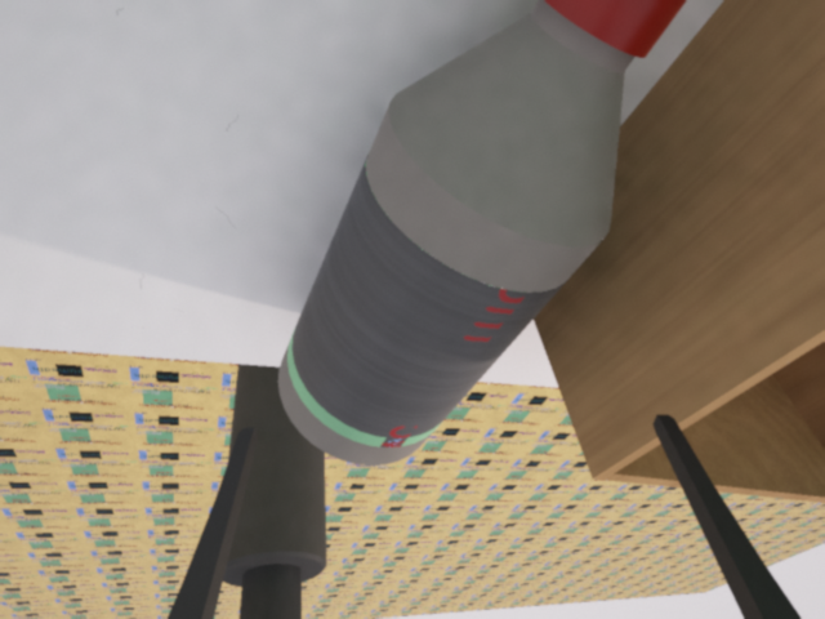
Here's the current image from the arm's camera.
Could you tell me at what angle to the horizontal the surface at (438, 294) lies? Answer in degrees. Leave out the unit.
22

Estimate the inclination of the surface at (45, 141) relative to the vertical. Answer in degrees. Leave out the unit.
90

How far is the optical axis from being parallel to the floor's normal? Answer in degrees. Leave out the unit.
49

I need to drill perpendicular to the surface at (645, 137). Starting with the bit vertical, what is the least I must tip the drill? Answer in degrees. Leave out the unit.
90

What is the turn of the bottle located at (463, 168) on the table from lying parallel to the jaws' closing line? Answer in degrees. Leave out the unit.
65

